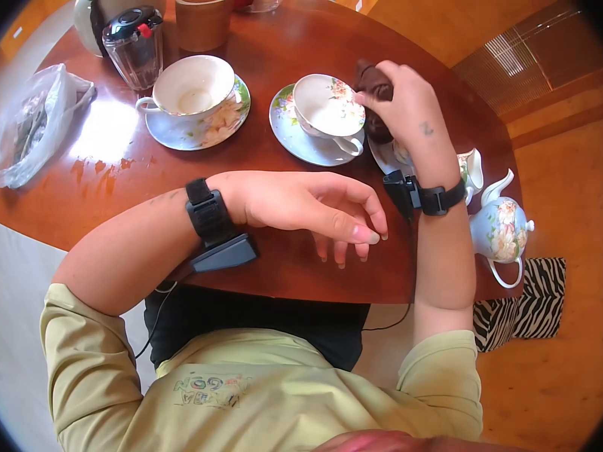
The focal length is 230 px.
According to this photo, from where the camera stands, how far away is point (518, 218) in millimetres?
294

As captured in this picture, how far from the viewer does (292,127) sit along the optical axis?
12.46 inches

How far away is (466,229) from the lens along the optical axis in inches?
9.70

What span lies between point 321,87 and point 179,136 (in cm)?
21.0

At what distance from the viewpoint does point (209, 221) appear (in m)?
0.199

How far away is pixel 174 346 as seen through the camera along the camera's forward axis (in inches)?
14.47

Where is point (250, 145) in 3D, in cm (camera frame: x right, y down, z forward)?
(-7.2, -11.2, 30.5)

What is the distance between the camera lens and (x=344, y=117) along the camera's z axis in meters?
0.312

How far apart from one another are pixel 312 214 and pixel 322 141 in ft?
0.580

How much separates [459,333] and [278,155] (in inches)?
14.27

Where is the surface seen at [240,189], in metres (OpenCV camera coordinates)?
(-0.054, -0.033, 0.200)

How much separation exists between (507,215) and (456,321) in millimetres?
220

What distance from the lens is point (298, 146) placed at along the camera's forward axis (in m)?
0.311

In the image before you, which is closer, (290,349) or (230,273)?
(230,273)

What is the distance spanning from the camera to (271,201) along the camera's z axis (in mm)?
196

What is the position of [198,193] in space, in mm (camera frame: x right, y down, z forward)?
(-95, -31, 198)

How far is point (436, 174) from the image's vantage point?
216mm

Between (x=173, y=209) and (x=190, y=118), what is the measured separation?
15.8 centimetres

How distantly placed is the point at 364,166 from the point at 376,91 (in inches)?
4.86
